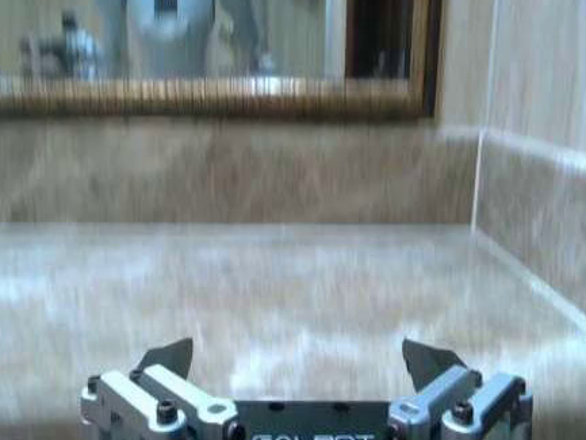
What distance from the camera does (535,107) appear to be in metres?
0.61

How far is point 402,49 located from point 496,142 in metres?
0.18

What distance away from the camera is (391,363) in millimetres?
411

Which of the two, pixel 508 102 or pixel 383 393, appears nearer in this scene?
pixel 383 393

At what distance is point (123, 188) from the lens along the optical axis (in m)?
0.70

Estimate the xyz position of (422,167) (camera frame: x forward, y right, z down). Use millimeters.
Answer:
(722, 209, -64)

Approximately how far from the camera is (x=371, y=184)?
72.0 cm

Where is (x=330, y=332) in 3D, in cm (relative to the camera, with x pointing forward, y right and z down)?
(45.2, 3.8, 8.5)

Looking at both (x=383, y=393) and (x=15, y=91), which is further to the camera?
(x=15, y=91)

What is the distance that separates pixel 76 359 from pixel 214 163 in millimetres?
351

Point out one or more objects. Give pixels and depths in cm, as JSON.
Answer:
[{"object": "countertop", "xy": [245, 294], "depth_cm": 51.8}]

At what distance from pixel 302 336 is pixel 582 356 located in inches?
10.60

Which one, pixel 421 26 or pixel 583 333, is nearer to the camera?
pixel 583 333

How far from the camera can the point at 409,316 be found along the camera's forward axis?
1.585ft

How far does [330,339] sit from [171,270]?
9.33 inches

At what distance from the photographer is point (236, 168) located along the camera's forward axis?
701 mm

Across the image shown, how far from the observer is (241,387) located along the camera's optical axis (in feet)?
1.20

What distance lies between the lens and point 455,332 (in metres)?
0.46
